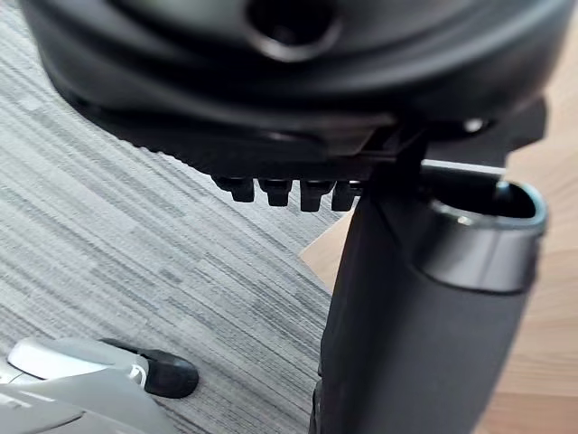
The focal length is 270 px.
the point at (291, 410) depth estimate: 55.5 centimeters
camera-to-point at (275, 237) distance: 68.8 centimeters
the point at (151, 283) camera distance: 53.8 centimeters
